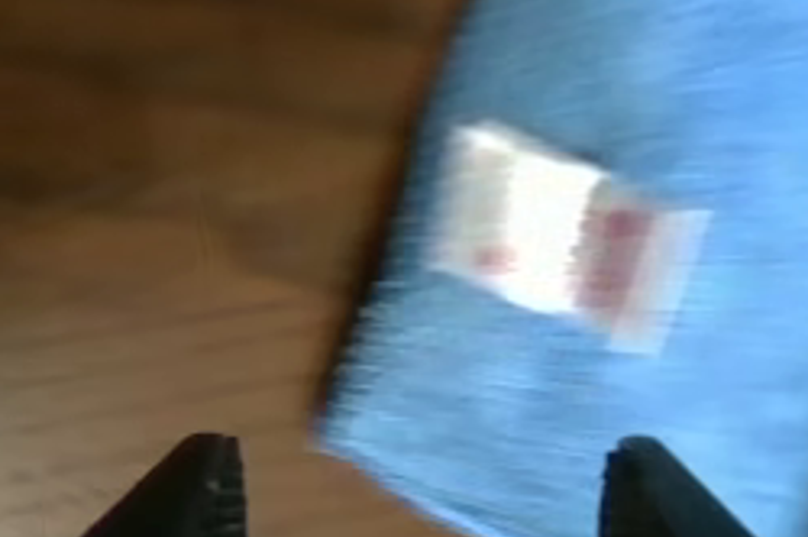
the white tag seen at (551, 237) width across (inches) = 1
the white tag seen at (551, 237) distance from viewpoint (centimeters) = 16
